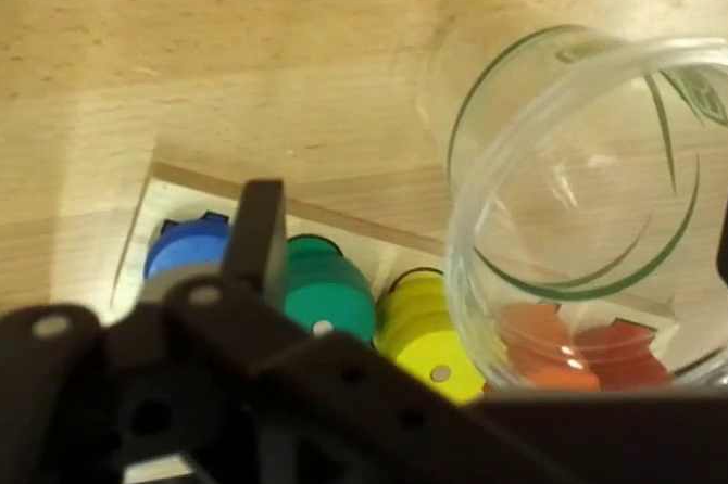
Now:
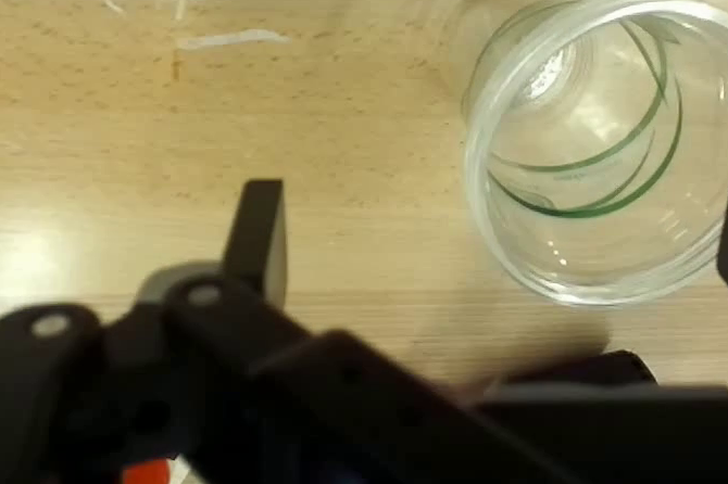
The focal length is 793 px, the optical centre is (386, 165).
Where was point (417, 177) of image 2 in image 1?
out of view
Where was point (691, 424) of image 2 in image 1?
on the gripper
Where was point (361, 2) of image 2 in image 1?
out of view
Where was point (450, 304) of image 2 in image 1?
out of view
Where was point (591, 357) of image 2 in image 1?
out of view
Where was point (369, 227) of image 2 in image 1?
out of view
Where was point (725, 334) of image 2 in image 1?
out of view
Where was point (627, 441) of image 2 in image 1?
on the gripper
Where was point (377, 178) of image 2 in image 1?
out of view
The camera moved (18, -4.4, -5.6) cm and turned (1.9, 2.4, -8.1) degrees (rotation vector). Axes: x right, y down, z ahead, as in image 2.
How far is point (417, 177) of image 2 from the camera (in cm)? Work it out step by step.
Same point in image 1: out of view, so can't triangulate
Estimated depth ≈ 34.5 cm
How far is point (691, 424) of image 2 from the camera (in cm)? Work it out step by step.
Same point in image 1: it moves with the camera, so can't triangulate
Estimated depth ≈ 9.1 cm
